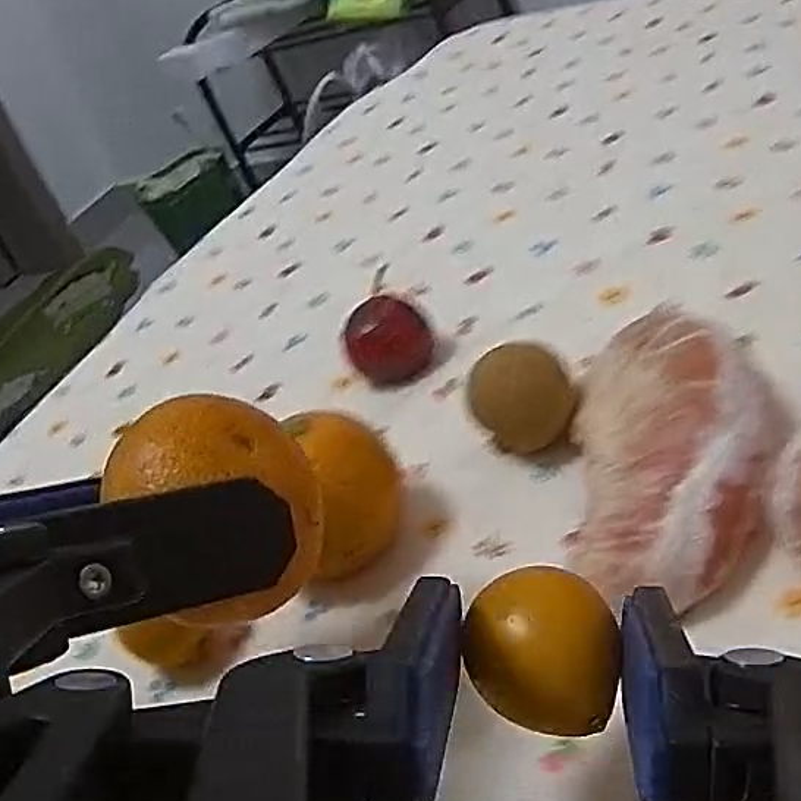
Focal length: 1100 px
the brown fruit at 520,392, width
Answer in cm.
Approximately 2.3 cm
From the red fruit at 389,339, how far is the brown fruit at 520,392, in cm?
Approximately 6.2 cm
